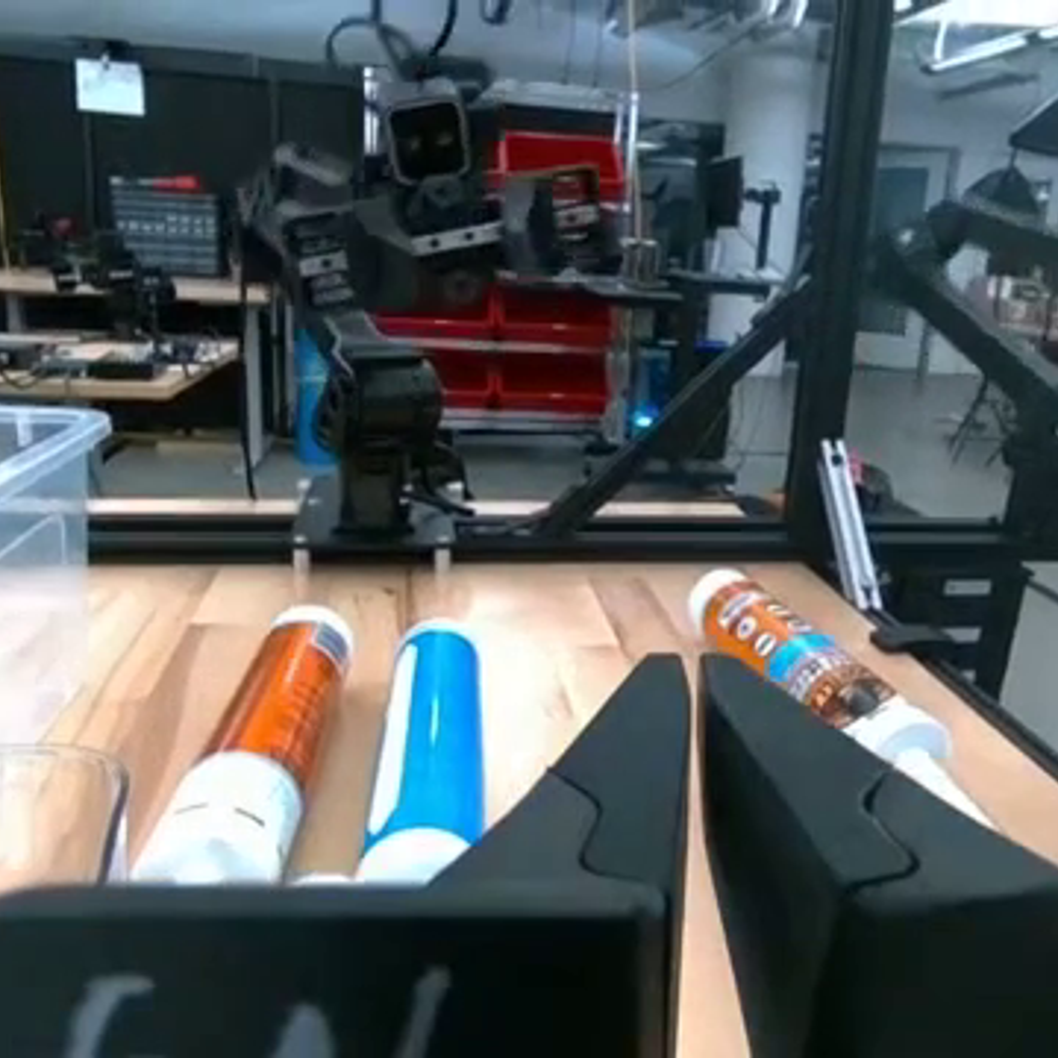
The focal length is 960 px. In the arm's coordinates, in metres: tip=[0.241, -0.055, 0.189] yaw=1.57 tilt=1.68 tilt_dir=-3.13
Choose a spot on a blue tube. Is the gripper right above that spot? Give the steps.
Blue tube: at (427, 824)
Going straight down, the gripper lands: below the image
Error right in the image ≈ -0.063 m
Error up in the image ≈ 0.205 m
Image right, in the arm's axes = (cos(yaw), sin(yaw)) = (cos(1.57), sin(1.57)) = (0.001, 1.000)
Image up, in the arm's axes = (-sin(yaw), cos(yaw)) = (-1.000, 0.001)
Move = error right × image right + error up × image up = -0.063 × (0.001, 1.000) + 0.205 × (-1.000, 0.001) = (-0.205, -0.063) m
Target = tip + move = (0.241, -0.055) + (-0.205, -0.063) = (0.036, -0.118) m
Distance to move = √((-0.205)² + (-0.063)²) = 0.214 m
Lined up (within 0.02 m)? 0.214 ≥ 0.02, so no
